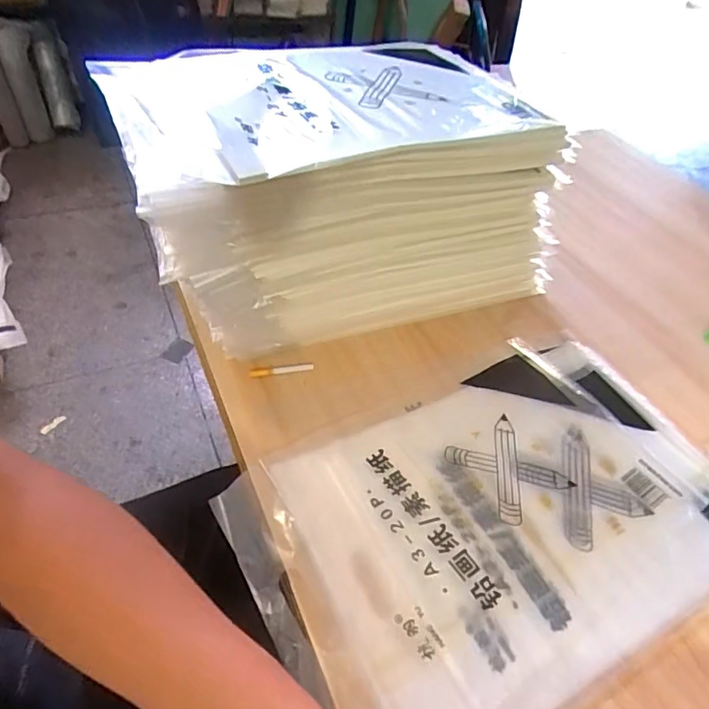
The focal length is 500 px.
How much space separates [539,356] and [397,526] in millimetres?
342

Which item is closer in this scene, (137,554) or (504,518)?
(137,554)

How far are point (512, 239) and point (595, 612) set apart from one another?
467 millimetres

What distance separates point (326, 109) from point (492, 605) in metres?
0.541

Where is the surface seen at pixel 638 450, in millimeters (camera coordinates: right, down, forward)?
(350, 118, 621)

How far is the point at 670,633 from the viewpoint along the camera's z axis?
19.29 inches

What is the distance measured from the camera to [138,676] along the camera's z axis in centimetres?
28.8

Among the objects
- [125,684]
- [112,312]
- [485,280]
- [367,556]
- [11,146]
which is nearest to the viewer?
[125,684]

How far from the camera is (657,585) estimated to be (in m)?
0.519

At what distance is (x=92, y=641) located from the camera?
0.297 meters

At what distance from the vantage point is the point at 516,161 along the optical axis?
0.602 meters

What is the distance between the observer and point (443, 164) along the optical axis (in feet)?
1.833

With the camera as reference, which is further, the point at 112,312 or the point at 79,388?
the point at 112,312

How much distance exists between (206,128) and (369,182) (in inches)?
6.74

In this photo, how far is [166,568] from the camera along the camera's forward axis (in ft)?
1.042

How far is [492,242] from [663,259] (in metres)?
0.709

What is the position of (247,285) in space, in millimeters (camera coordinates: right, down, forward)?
(-122, -79, 573)

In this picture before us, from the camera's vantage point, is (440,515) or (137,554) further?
(440,515)

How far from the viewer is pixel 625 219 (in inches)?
46.64

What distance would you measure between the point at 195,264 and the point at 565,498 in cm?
48.6

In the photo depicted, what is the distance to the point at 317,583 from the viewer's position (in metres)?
0.480

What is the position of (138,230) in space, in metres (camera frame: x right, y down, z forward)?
(-0.863, -0.494, 2.016)

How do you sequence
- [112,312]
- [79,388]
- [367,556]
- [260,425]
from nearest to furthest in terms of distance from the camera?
[367,556] < [260,425] < [79,388] < [112,312]
